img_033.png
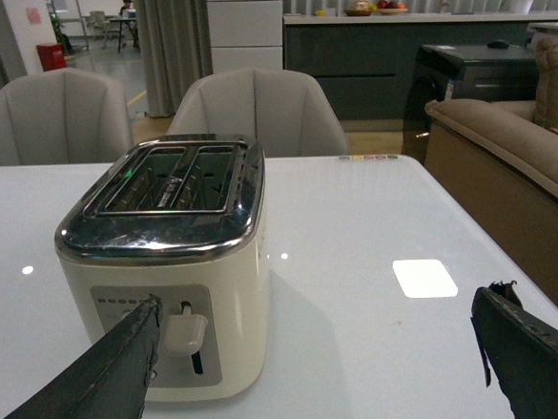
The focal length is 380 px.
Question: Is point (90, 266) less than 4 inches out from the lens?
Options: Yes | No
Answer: No

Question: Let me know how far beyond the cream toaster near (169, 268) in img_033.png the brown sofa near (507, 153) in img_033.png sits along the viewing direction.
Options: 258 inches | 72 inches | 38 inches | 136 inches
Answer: 38 inches

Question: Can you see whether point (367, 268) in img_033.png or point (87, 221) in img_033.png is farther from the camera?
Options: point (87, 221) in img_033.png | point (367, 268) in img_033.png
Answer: point (367, 268) in img_033.png

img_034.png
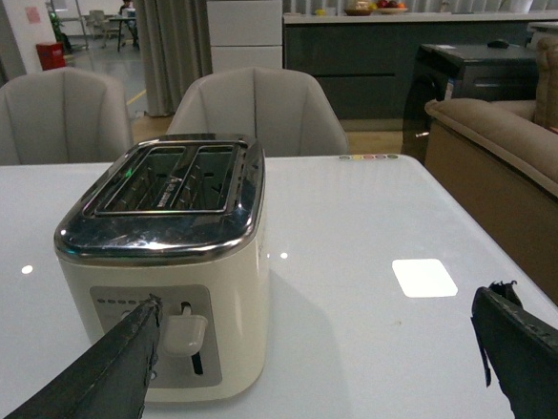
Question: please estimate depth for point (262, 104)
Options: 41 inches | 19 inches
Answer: 41 inches

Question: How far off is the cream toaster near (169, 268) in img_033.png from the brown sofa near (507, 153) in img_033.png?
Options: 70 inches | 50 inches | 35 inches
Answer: 50 inches

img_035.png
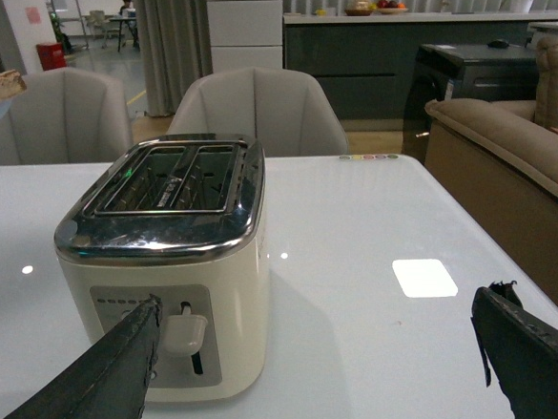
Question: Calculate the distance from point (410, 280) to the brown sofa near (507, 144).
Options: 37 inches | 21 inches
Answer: 37 inches

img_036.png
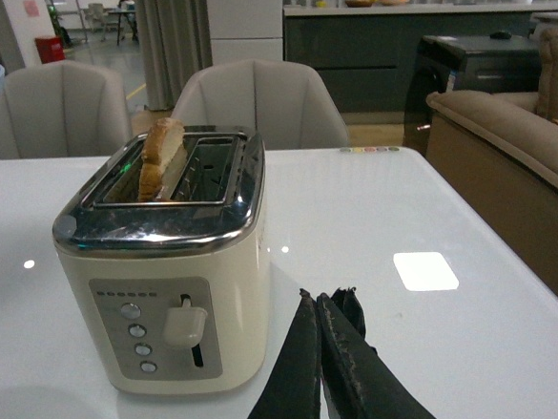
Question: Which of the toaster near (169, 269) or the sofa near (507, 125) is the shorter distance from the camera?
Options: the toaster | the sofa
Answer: the toaster

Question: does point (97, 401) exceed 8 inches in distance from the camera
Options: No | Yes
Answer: Yes

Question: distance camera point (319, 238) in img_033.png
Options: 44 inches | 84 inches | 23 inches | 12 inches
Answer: 23 inches

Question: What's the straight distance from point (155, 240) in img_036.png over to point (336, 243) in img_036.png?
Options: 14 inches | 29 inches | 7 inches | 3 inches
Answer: 14 inches

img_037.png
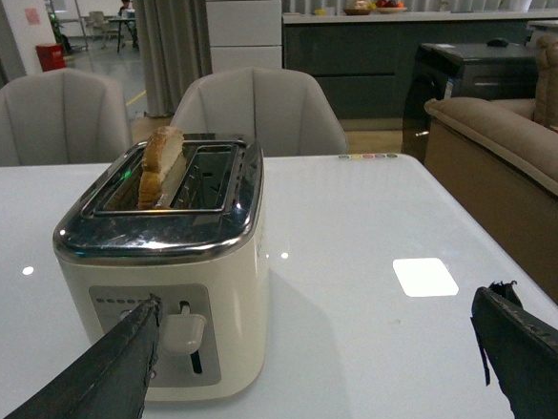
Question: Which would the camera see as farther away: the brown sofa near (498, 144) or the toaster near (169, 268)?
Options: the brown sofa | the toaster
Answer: the brown sofa

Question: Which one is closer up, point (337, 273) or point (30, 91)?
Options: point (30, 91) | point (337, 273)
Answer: point (337, 273)

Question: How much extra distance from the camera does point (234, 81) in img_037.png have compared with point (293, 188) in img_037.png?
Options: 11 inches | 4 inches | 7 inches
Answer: 11 inches

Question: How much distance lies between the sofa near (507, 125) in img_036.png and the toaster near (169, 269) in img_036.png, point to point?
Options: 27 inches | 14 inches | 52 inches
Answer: 52 inches

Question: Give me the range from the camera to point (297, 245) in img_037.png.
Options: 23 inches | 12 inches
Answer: 23 inches

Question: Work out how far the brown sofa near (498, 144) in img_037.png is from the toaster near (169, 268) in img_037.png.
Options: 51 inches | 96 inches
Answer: 51 inches

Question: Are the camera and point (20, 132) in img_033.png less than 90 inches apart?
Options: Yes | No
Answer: Yes

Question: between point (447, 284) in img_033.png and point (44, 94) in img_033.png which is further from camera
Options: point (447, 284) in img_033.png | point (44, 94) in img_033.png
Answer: point (44, 94) in img_033.png

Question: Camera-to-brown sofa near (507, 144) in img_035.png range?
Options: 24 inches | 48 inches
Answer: 48 inches

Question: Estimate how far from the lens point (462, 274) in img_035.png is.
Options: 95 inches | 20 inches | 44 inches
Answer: 20 inches

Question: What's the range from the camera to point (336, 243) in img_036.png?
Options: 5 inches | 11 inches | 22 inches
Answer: 22 inches

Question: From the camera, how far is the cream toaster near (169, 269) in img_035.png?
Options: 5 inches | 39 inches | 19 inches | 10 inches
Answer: 10 inches

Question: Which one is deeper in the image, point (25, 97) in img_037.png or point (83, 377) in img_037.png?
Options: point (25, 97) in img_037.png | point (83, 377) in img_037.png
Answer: point (25, 97) in img_037.png

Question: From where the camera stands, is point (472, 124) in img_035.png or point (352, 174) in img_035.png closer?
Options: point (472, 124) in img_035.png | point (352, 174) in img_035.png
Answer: point (352, 174) in img_035.png

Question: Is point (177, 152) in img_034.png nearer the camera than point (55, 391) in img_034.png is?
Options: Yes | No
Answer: No

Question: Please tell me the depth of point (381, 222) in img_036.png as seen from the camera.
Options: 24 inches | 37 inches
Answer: 24 inches

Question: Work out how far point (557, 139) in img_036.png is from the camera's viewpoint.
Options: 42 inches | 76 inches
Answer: 42 inches

